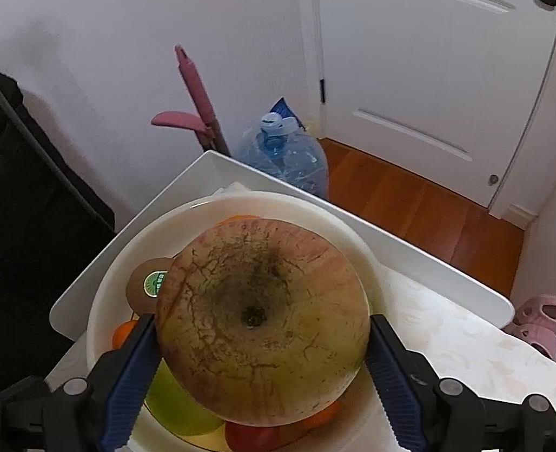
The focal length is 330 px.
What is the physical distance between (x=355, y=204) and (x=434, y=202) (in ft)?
1.025

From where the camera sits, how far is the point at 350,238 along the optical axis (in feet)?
0.703

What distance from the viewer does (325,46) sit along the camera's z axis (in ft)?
3.421

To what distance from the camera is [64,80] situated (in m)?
0.498

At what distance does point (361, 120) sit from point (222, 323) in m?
1.260

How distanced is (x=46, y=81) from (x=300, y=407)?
0.663m

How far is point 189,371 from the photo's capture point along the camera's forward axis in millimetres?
86

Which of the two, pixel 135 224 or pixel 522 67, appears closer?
pixel 135 224

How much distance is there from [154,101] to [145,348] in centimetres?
74.7

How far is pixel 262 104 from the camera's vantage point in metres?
1.055

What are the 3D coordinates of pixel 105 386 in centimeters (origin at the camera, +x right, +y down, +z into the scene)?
(-4.4, 4.1, 7.0)

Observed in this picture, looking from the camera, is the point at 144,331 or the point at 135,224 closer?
the point at 144,331

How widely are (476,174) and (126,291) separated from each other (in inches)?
47.27

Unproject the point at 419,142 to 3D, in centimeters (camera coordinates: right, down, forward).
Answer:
(52.4, -30.8, 112.3)

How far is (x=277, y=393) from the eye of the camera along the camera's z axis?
3.29 inches

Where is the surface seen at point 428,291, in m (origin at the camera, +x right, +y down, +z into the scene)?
(0.106, 0.045, 0.214)

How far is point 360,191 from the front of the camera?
1233 mm

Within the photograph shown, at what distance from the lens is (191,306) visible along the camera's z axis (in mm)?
92

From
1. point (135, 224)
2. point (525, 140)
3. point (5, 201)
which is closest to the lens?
point (135, 224)

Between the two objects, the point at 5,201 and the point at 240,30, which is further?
the point at 240,30

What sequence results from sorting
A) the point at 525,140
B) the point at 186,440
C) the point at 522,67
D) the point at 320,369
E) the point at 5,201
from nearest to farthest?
1. the point at 320,369
2. the point at 186,440
3. the point at 5,201
4. the point at 522,67
5. the point at 525,140

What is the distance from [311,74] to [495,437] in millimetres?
1279

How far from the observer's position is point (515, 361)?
0.572 feet
